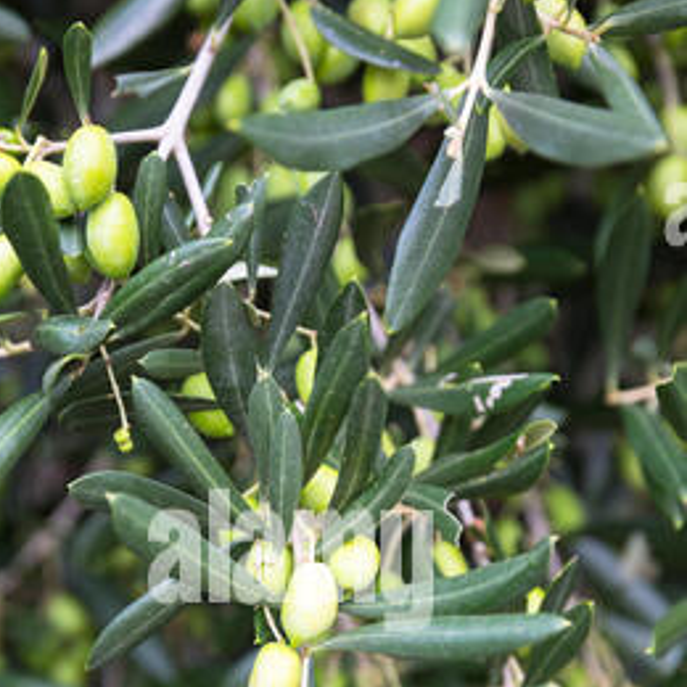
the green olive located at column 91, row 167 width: 0.5 inches
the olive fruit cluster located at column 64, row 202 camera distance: 17.7 inches
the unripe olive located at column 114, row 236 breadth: 0.5 inches
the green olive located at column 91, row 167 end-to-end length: 0.7 inches
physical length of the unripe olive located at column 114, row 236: 0.8 inches
